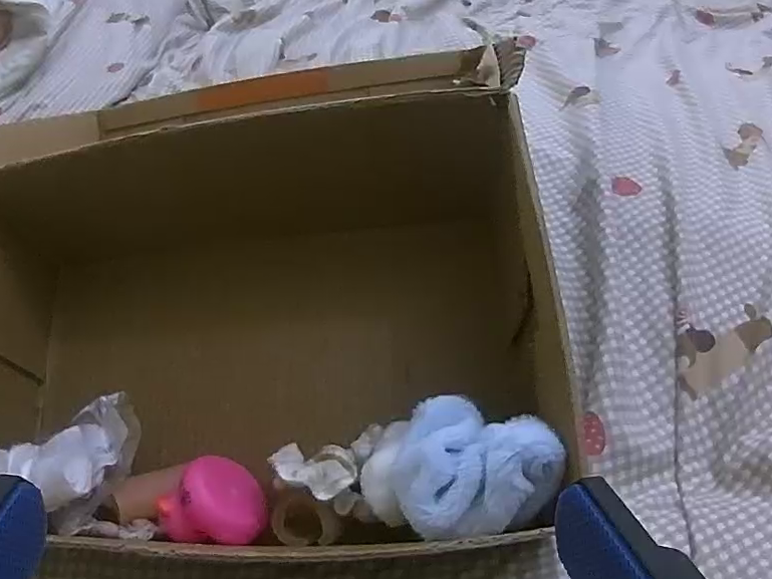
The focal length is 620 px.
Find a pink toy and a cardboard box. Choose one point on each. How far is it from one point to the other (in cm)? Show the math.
Pink toy: at (218, 502), depth ≈ 26.3 cm
Cardboard box: at (279, 258), depth ≈ 35.4 cm
Difference across the image ≈ 11.7 cm
Depth difference = 35.4 - 26.3 = 9.1 cm
Straight-line distance = √(difference across the image² + depth difference²) = √(11.7² + 9.1²) = 14.8 cm
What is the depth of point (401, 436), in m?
0.26
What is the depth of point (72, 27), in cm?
76.5
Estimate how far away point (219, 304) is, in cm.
35.0
